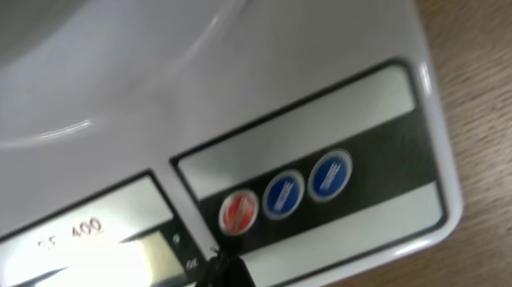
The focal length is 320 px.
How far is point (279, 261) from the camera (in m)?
0.103
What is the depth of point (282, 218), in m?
0.097
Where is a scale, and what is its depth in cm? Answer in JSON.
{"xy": [162, 120], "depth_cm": 8.7}
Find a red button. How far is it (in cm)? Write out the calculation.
Pixel: (239, 209)
Endpoints: (220, 212), (256, 212)
Size in the image = 256 − 220 = 36 px
Real size ≈ 1.1 cm
Distance from the camera = focal length × real size ÷ size in the image = 320 × 1.1 ÷ 36 = 9.8 cm
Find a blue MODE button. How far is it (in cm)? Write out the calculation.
Pixel: (329, 176)
Endpoints: (317, 201), (343, 150)
Size in the image = √((343 − 317)² + (201 − 150)²) = 57 px
Real size ≈ 1.7 cm
Distance from the camera = focal length × real size ÷ size in the image = 320 × 1.7 ÷ 57 = 9.5 cm
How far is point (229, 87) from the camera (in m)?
0.084
